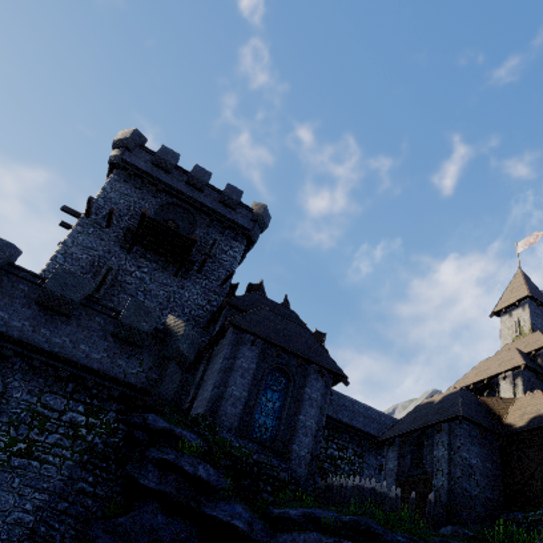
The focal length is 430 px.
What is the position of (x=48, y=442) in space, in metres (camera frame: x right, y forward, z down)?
(-8.00, 15.29, 6.24)

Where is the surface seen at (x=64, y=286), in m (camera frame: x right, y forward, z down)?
(-8.18, 17.72, 0.74)

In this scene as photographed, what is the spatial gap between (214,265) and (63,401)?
1499cm

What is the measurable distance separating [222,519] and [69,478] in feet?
18.5

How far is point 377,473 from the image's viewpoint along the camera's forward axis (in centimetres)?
3418

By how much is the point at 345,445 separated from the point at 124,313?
24.2 meters

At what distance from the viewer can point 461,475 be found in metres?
18.6

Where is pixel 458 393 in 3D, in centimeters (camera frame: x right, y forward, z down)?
(1071, 2288, 698)

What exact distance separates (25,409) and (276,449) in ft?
32.7

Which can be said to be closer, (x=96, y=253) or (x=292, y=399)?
(x=292, y=399)

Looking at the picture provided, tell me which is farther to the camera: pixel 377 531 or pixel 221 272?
pixel 221 272

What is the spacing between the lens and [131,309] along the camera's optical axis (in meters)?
18.4

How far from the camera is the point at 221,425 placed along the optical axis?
58.7 feet

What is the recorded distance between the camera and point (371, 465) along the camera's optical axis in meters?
34.4

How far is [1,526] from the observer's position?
13.5 metres

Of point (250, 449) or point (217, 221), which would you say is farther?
point (217, 221)

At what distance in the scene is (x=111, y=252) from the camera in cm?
2682

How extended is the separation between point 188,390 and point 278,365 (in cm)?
665

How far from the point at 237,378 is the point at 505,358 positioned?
65.9 ft

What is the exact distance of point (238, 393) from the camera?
62.5 ft

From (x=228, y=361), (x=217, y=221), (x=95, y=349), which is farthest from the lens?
(x=217, y=221)

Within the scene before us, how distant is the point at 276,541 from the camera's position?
13.3m

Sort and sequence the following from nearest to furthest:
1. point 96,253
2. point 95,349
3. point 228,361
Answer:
point 95,349 → point 228,361 → point 96,253
